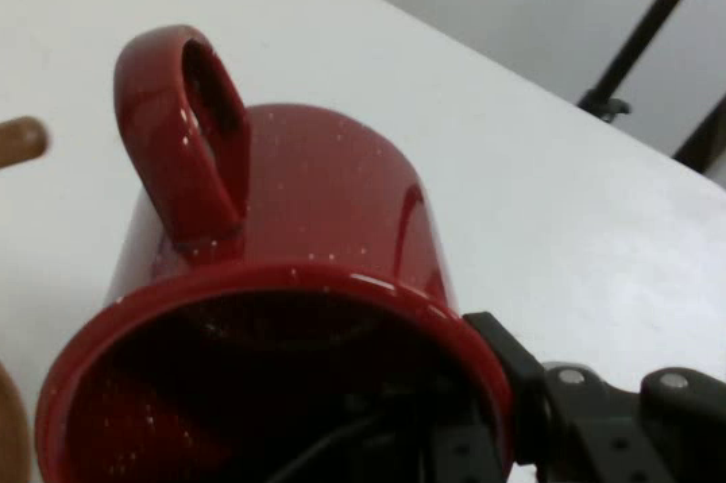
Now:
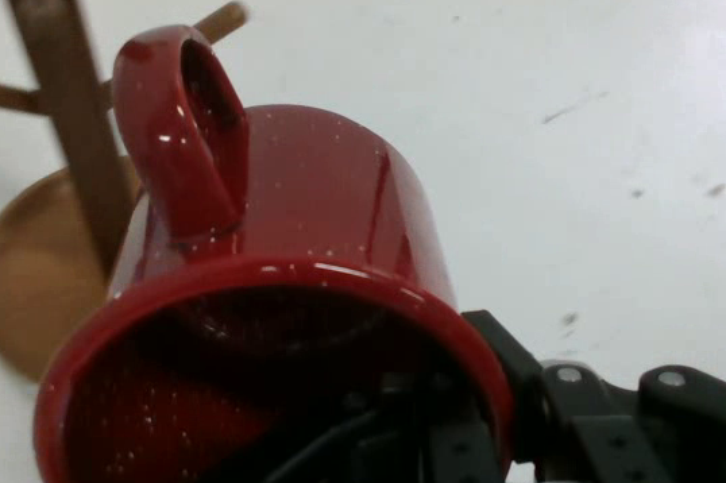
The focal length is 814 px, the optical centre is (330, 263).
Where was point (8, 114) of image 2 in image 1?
out of view
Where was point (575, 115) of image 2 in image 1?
hidden
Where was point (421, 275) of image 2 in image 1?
moved
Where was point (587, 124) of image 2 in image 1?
hidden
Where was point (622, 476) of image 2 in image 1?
on the gripper
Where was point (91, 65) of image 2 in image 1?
out of view
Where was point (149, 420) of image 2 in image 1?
moved
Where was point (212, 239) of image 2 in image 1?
moved
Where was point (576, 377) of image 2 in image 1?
on the gripper
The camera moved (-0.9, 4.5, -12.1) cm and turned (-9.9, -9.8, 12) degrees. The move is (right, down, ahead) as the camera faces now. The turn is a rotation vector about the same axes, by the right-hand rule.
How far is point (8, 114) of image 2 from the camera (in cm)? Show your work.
Match in image 1: out of view, so can't triangulate
Depth ≈ 47.7 cm
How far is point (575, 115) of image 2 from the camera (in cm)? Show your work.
Match in image 1: hidden, so can't triangulate
Depth ≈ 50.2 cm
